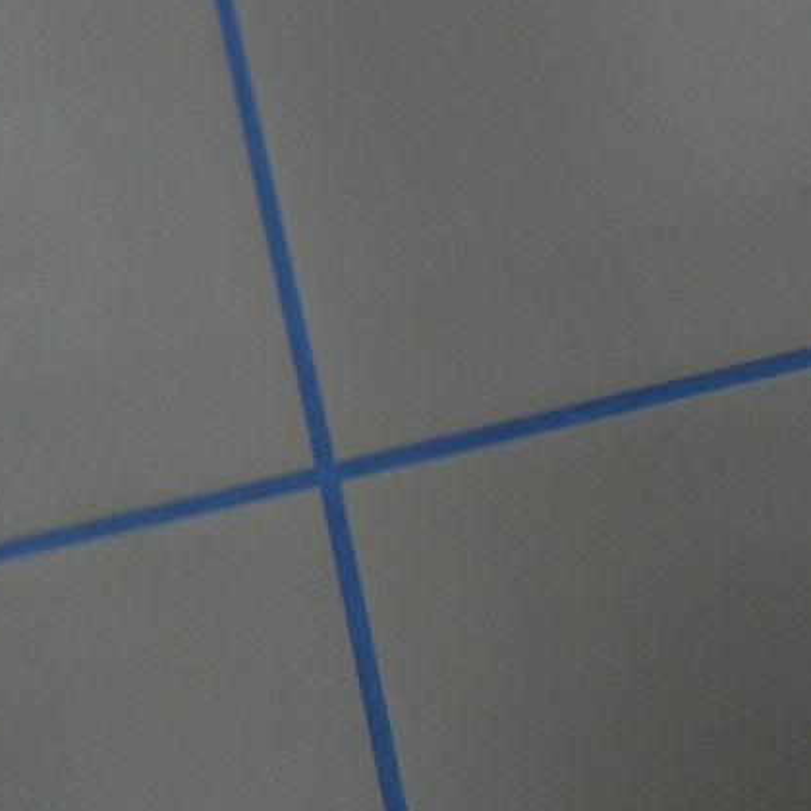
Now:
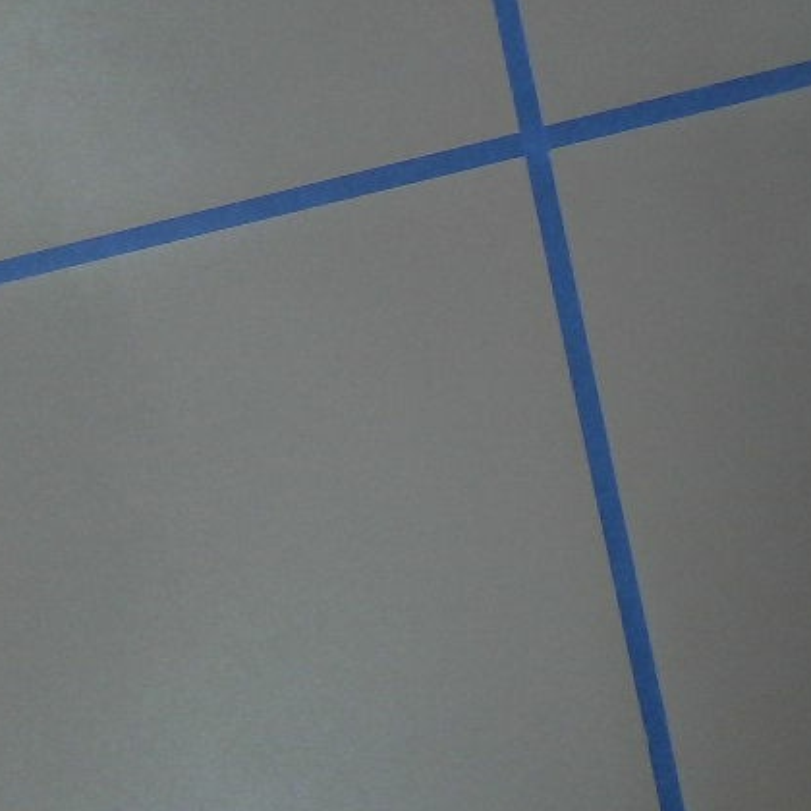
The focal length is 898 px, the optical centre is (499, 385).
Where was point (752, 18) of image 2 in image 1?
[509, 373]
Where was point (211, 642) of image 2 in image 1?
out of view
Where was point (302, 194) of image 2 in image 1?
[123, 521]
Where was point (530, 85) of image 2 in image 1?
[324, 428]
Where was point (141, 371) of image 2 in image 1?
out of view
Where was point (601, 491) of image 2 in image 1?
[383, 802]
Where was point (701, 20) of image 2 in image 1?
[467, 375]
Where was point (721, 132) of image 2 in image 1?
[485, 468]
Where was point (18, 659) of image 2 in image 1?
out of view
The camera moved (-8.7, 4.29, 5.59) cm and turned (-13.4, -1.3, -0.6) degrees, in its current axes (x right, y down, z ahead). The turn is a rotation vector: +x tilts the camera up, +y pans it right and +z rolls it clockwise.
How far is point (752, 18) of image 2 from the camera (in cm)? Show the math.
Match in image 1: (509, 373)
Lens distortion: small
Without the rotation = (509, 373) rotated by (13.4, 1.3, 0.6) degrees = (531, 158)
Disparity in x = 531 - 752 = -221 px
Pixels from centre = 531 - 499 = 32 px
Depth = (focal length * move right - pixels from centre * move ahead) / disparity = (898 * (-8.7) - 32 * 5.59) / (-221) = (-7812.6 - 178.88) / (-221) = -7991.48 / (-221) = 36.2 cm
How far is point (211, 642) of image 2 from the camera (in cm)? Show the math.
Match in image 1: out of view, so can't triangulate
Depth by eye: about 40.1 cm
